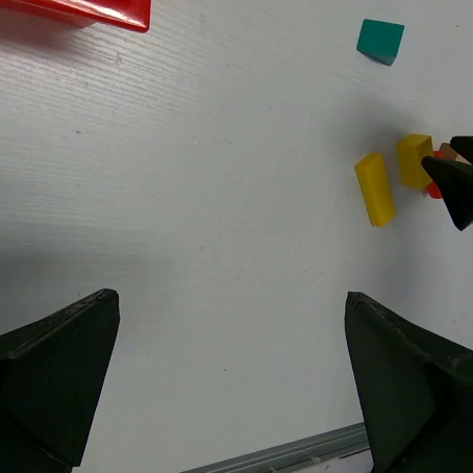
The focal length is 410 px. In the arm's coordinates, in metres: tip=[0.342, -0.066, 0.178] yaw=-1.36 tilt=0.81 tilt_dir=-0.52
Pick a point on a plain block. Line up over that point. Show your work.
Plain block: pixel (380, 36)
Where the gripper would land: (99, 217)
Gap right in the image ≈ 0.244 m
Gap up in the image ≈ 0.133 m
Image right, in the arm's axes = (cos(yaw), sin(yaw)) = (cos(-1.36), sin(-1.36)) = (0.209, -0.978)
Image up, in the arm's axes = (-sin(yaw), cos(yaw)) = (0.978, 0.209)
Move = gap right * image right + gap up * image up = 0.244 * (0.209, -0.978) + 0.133 * (0.978, 0.209) = (0.181, -0.211) m
Goal = tip + move = (0.342, -0.066) + (0.181, -0.211) = (0.523, -0.277) m
Length of the move = sqrt(0.181^2 + (-0.211)^2) = 0.278 m
Lined up before moving (within 0.02 m)? 0.278 >= 0.02, so no
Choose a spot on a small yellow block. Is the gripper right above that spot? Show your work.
Small yellow block: pixel (371, 171)
Where the gripper would land: (99, 217)
Gap right in the image ≈ 0.255 m
Gap up in the image ≈ 0.017 m
Image right, in the arm's axes = (cos(yaw), sin(yaw)) = (cos(-1.36), sin(-1.36)) = (0.209, -0.978)
Image up, in the arm's axes = (-sin(yaw), cos(yaw)) = (0.978, 0.209)
Move = gap right * image right + gap up * image up = 0.255 * (0.209, -0.978) + 0.017 * (0.978, 0.209) = (0.070, -0.246) m
Goal = tip + move = (0.342, -0.066) + (0.070, -0.246) = (0.412, -0.312) m
Length of the move = sqrt(0.070^2 + (-0.246)^2) = 0.256 m
Lined up (within 0.02 m)? 0.256 >= 0.02, so no
